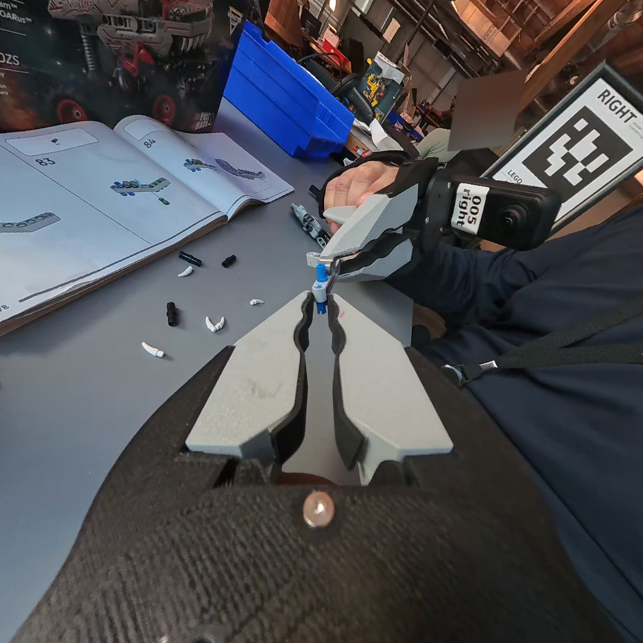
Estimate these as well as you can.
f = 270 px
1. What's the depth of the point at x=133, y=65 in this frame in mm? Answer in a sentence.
Measured from the camera, the point at x=133, y=65 is 225 millimetres away.
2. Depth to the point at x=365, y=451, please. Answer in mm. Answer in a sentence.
From the viewpoint of this photo, the point at x=365, y=451 is 70 millimetres away.
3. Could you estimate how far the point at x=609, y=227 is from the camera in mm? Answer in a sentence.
The camera is separated from the point at x=609, y=227 by 339 millimetres.
